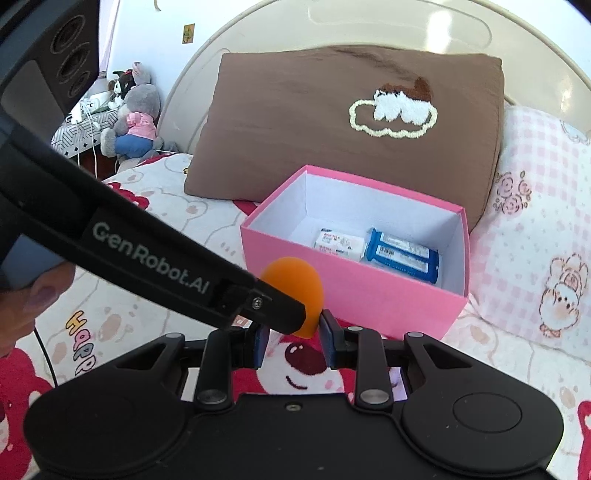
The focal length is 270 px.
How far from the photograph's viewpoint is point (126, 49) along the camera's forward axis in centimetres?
95.4

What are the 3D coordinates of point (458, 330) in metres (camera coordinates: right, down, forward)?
(0.231, 0.105, 0.324)

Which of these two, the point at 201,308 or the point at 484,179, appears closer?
the point at 201,308

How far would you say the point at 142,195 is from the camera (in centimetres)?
59.2

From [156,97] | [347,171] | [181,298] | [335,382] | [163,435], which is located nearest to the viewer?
[163,435]

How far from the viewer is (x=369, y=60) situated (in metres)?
0.40

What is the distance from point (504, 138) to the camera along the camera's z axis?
32.3cm

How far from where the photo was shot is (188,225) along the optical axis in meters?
0.52

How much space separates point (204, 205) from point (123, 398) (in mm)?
559

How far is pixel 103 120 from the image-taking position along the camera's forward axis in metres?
0.88

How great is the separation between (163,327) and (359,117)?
1.463 ft

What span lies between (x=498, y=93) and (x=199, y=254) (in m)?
0.49

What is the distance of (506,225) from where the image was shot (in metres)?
0.33

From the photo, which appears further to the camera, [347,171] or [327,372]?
[347,171]

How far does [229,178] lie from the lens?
547 mm

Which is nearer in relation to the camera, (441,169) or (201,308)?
(201,308)

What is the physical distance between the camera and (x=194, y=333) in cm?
32.8

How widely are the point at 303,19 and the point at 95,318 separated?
72.9 centimetres

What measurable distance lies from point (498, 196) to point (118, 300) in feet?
2.06

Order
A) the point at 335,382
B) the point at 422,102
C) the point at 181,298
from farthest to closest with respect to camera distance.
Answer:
the point at 422,102
the point at 335,382
the point at 181,298

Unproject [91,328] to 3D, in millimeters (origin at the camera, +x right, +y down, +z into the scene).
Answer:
(-299, 110, 318)

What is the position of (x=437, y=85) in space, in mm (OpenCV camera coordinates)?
(230, -269, 333)

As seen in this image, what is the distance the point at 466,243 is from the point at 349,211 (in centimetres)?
21.8
